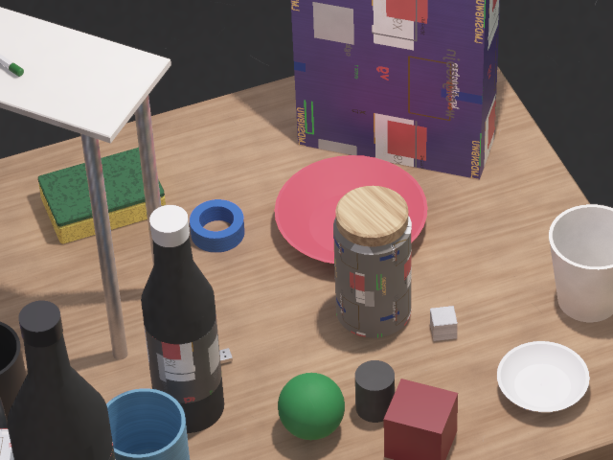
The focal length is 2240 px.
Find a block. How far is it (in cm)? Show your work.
Location: (443, 323)
Edge pixels: (441, 307), (445, 339)
Size in the image = √((445 - 441)² + (339 - 307)²) = 32 px
Actual size ≈ 2.9 cm
Distance from the camera = focal length · actual size / size in the image = 2240 · 2.9 / 32 = 203.0 cm
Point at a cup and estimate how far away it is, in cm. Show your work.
Location: (583, 262)
Edge pixels: (580, 205), (580, 320)
Size in the image = 320 - 205 = 115 px
Actual size ≈ 10.2 cm
Distance from the camera = focal length · actual size / size in the image = 2240 · 10.2 / 115 = 198.7 cm
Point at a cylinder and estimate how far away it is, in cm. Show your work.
Location: (374, 390)
Edge pixels: (374, 360), (374, 422)
Size in the image = 422 - 360 = 62 px
Actual size ≈ 5.3 cm
Distance from the camera = focal length · actual size / size in the image = 2240 · 5.3 / 62 = 191.5 cm
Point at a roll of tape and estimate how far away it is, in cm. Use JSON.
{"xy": [215, 214], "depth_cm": 207.4}
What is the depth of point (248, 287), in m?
2.022
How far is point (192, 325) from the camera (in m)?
1.813
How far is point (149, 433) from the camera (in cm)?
187.8
